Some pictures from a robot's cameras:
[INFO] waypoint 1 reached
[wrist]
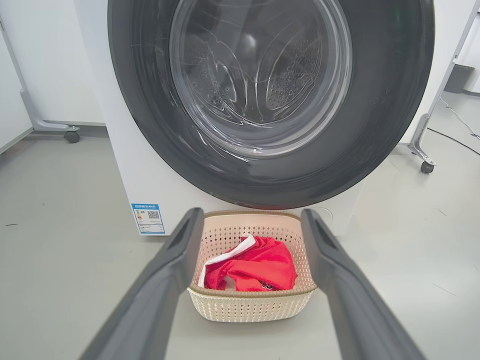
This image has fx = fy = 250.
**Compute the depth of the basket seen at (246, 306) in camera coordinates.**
I'd estimate 0.43 meters.

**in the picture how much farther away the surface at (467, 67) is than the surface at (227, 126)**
2.13 meters.

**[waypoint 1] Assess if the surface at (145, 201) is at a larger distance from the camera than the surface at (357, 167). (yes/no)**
yes

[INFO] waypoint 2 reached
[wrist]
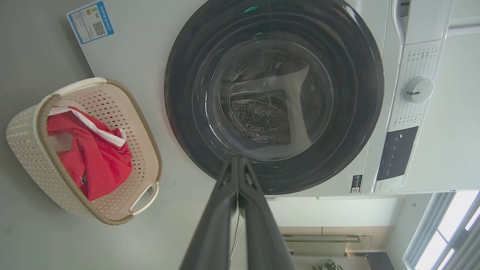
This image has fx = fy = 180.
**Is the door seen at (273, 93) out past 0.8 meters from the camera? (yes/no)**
no

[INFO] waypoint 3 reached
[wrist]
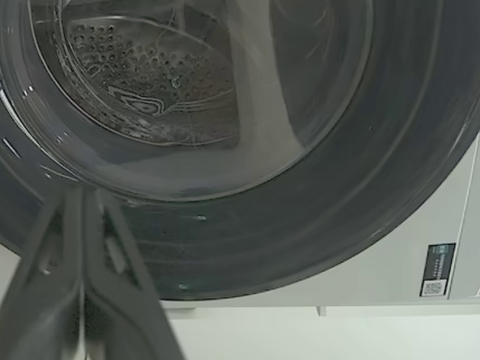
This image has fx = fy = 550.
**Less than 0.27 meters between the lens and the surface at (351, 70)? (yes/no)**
no

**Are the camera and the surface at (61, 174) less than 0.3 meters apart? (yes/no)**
no

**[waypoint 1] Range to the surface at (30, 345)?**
Maybe 0.42 meters.

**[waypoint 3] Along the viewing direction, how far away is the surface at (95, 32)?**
Looks like 0.46 meters.

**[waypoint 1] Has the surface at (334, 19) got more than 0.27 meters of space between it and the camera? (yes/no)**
yes

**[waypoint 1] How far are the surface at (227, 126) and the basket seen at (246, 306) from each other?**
Best guess: 0.36 meters.

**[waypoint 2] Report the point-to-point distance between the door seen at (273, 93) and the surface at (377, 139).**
roughly 0.28 meters

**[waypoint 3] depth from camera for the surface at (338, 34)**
Roughly 0.47 meters.

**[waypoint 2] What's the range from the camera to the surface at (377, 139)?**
I'd say 0.45 meters.

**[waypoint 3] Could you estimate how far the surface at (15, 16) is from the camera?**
Looks like 0.43 meters.

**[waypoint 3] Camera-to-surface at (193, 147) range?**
About 0.51 meters from the camera.

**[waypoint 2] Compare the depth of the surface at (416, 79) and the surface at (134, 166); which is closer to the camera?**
The surface at (416, 79) is nearer.

